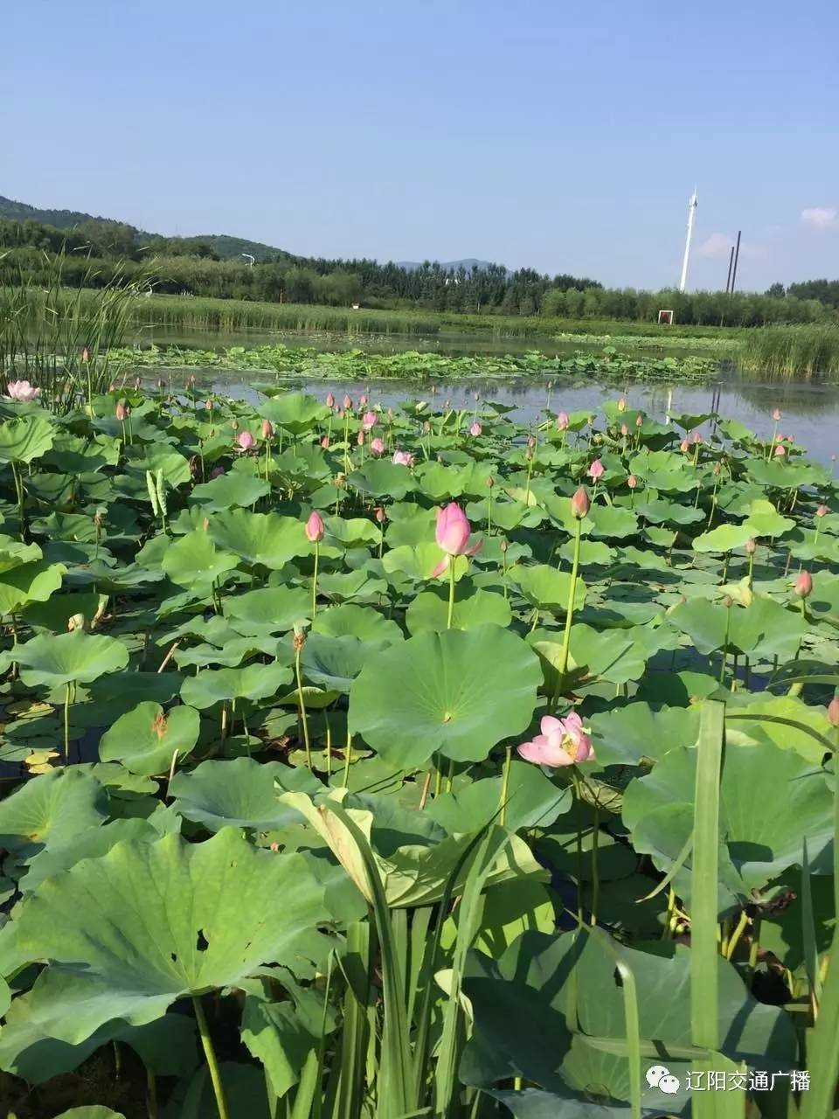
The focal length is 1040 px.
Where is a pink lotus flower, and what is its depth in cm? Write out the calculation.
Location: (558, 742)
Opposite edges: (518, 751), (587, 736)
Apparent span = sqrt((587 - 518)^2 + (751 - 736)^2) = 71 px
True span ≈ 14.7 cm
Depth = focal length * true span / apparent span = 1040 * 14.7 / 71 = 215.3 cm
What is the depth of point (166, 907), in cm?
193.2
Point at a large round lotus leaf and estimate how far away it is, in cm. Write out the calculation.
Location: (598, 1010)
Opposite edges: (474, 1010), (792, 1026)
Apparent span = sqrt((792 - 474)^2 + (1026 - 1010)^2) = 318 px
True span ≈ 54.4 cm
Depth = focal length * true span / apparent span = 1040 * 54.4 / 318 = 177.9 cm
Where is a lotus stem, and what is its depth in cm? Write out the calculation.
Location: (568, 612)
Opposite edges: (552, 706), (579, 520)
Apparent span = sqrt((579 - 552)^2 + (706 - 520)^2) = 188 px
True span ≈ 52.0 cm
Depth = focal length * true span / apparent span = 1040 * 52.0 / 188 = 287.7 cm
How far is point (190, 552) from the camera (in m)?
3.91
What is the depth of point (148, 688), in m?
3.26
